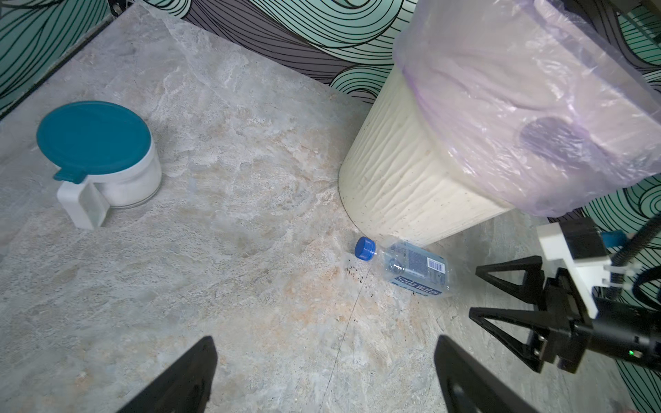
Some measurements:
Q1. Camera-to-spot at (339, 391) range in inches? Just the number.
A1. 11.1

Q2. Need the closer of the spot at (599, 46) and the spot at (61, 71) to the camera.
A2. spot at (599, 46)

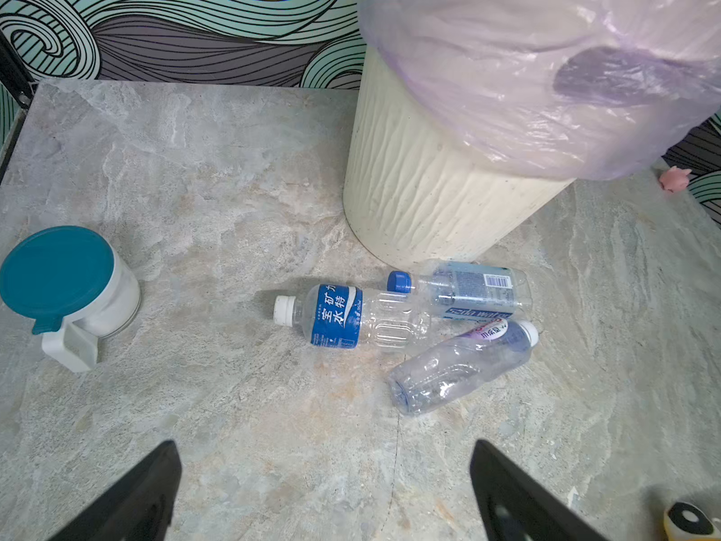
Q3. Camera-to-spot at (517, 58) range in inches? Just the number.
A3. 7.3

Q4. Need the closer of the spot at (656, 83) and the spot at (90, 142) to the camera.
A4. spot at (656, 83)

